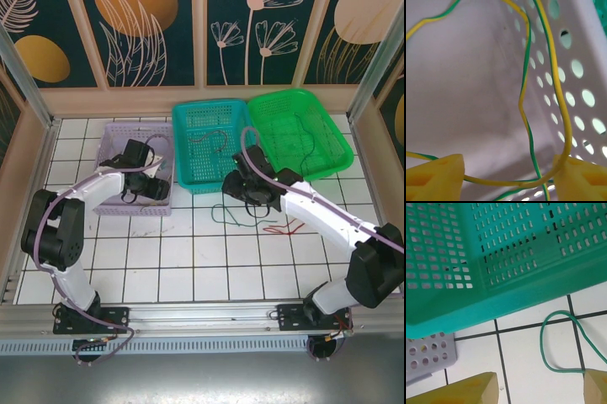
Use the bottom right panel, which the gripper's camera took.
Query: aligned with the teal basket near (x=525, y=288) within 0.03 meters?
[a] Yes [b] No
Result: [a]
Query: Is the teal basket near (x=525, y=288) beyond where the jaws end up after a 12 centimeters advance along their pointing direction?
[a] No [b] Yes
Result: [a]
